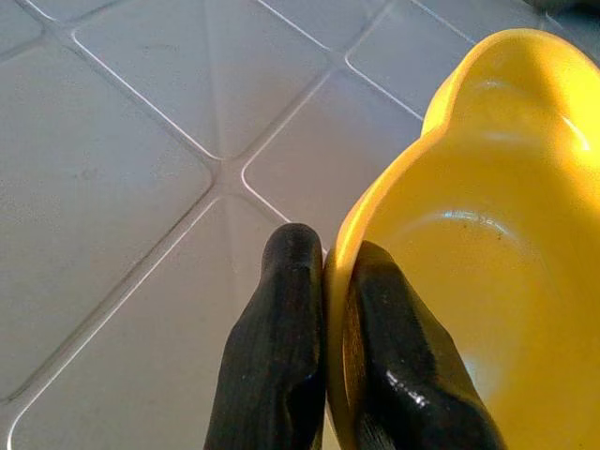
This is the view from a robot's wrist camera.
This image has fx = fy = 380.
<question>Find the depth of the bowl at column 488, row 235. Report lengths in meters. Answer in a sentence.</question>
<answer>The camera is separated from the bowl at column 488, row 235 by 0.135 meters.</answer>
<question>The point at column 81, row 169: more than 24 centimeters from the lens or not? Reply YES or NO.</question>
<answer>NO</answer>
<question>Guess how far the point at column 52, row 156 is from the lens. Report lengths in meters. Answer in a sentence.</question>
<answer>Relative to the camera, the point at column 52, row 156 sits at a depth of 0.145 meters.</answer>
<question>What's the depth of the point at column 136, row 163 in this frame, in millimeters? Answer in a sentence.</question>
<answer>In this image, the depth of the point at column 136, row 163 is roughly 152 millimeters.</answer>
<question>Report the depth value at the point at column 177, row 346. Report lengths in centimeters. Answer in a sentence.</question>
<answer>The range from the camera to the point at column 177, row 346 is 12.1 centimeters.</answer>
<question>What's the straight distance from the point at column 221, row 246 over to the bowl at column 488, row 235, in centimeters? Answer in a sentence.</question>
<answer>The real-world distance between the point at column 221, row 246 and the bowl at column 488, row 235 is approximately 9.7 centimeters.</answer>
